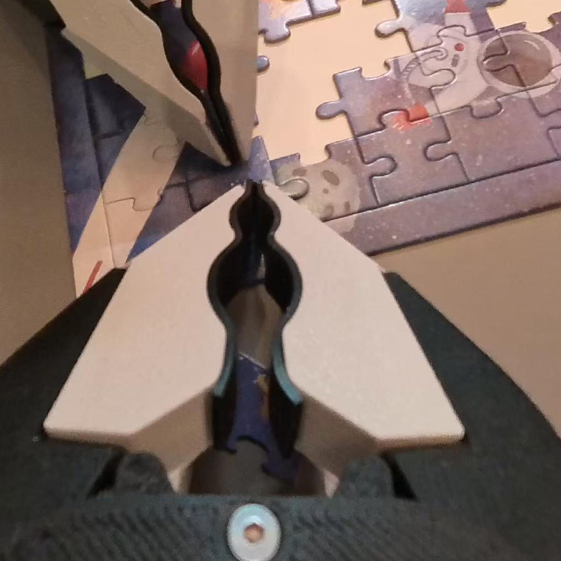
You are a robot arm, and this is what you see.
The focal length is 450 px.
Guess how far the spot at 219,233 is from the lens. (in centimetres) 10.4 centimetres
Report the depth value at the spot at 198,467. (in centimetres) 14.4 centimetres
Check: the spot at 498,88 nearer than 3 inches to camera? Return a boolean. false
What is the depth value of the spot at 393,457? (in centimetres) 6.7 centimetres
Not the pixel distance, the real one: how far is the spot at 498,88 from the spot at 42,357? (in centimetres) 16.6 centimetres
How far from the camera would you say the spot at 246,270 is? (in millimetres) 151 millimetres
